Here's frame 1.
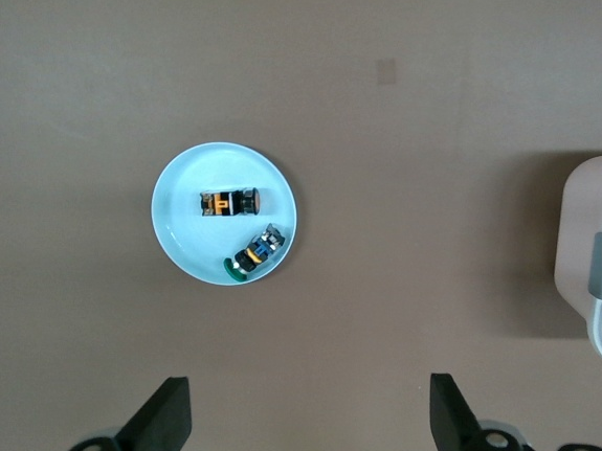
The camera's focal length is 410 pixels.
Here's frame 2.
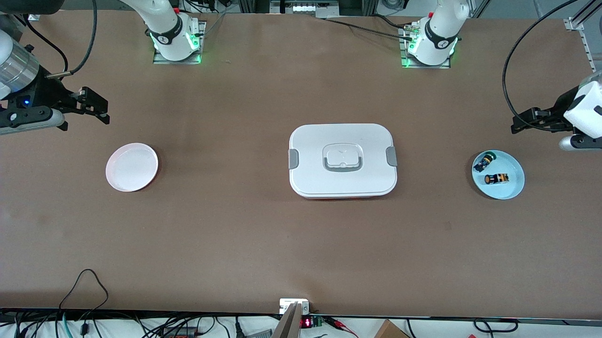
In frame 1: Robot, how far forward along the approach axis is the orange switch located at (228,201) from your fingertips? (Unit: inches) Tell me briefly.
13 inches or so.
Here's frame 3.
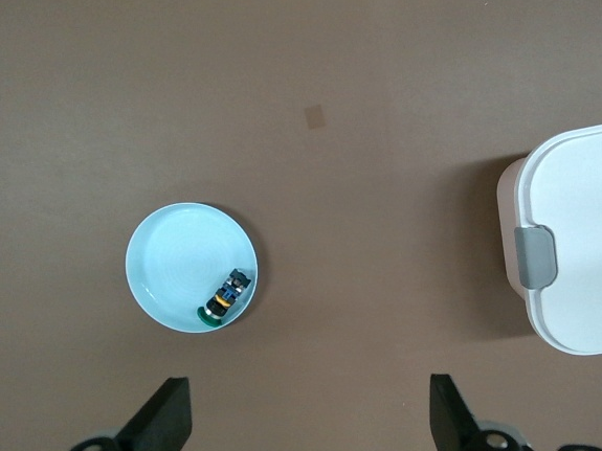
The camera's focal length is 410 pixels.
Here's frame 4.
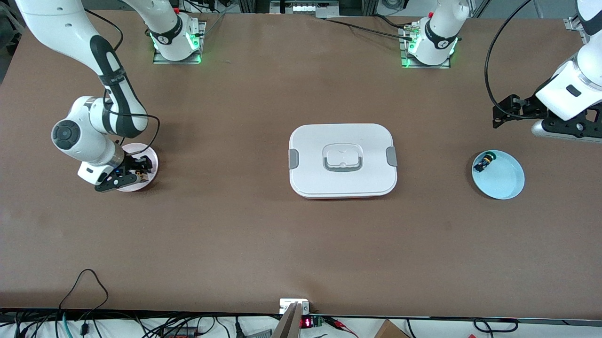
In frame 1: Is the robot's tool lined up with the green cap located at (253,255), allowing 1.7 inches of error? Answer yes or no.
No
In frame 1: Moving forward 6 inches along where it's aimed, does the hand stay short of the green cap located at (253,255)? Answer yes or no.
Yes
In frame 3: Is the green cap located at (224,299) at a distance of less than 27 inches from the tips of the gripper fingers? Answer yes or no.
Yes
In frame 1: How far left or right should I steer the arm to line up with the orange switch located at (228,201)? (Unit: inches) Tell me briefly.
Should be 5 inches left.
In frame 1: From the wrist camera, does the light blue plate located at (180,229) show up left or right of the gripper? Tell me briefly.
Left, no doubt.
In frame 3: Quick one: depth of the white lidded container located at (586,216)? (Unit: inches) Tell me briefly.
Around 16 inches.
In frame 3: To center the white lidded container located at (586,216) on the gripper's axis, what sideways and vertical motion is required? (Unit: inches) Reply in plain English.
10 inches right and 2 inches up to line up with the white lidded container located at (586,216).
